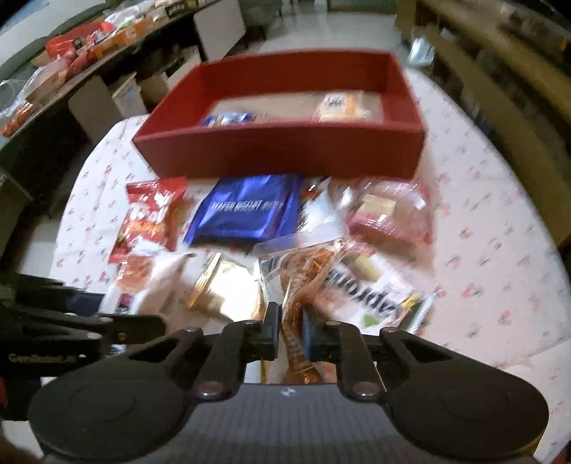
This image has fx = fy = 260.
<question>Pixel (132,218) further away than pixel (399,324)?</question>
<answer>Yes</answer>
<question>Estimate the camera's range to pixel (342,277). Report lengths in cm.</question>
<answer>Somewhere near 17.9 cm.</answer>
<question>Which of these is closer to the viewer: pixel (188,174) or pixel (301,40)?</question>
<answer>Pixel (188,174) is closest.</answer>
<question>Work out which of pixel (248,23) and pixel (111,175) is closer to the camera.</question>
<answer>pixel (111,175)</answer>
